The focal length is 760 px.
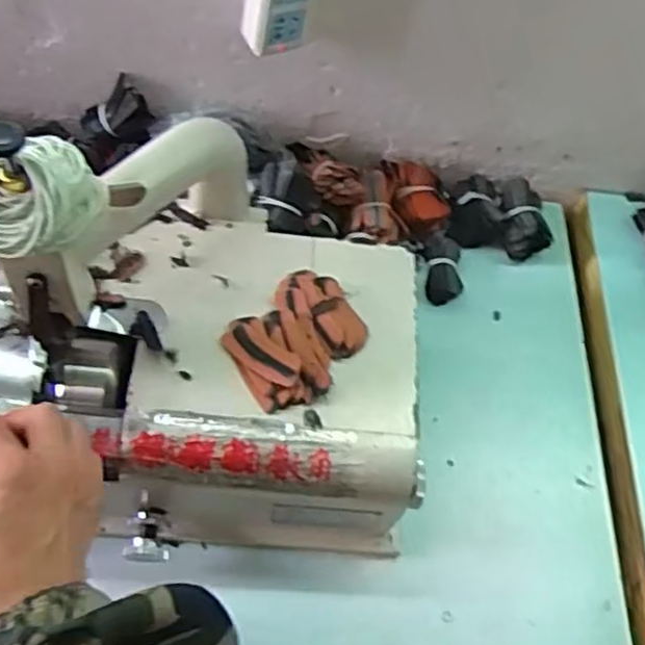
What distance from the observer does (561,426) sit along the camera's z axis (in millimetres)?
770

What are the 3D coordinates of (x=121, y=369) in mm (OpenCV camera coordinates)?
(-156, 37, 588)

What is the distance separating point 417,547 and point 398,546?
0.020 meters

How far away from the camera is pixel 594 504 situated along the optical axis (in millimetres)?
732

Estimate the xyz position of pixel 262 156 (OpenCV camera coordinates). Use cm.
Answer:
(-6.1, -17.0, 78.2)

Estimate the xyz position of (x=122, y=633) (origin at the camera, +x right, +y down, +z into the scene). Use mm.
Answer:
(-104, 161, 393)

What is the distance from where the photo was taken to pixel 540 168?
2.836ft

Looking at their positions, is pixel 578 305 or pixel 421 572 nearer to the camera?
pixel 421 572

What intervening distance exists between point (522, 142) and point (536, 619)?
0.490 m

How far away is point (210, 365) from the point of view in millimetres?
592

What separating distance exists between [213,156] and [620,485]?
49.9 centimetres

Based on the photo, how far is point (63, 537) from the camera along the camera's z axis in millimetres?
418

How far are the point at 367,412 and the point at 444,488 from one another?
17.5cm

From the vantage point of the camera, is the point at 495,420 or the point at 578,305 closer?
the point at 495,420

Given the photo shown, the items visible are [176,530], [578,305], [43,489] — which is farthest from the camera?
[578,305]

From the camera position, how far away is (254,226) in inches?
26.13

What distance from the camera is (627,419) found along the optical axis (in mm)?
778

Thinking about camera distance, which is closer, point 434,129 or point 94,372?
point 94,372

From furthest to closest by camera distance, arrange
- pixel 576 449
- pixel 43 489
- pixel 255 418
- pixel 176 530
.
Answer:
1. pixel 576 449
2. pixel 176 530
3. pixel 255 418
4. pixel 43 489

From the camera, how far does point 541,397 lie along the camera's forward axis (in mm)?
782

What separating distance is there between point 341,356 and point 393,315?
6.1 cm

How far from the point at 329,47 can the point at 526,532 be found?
19.38 inches

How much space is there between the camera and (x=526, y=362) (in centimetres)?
80.4
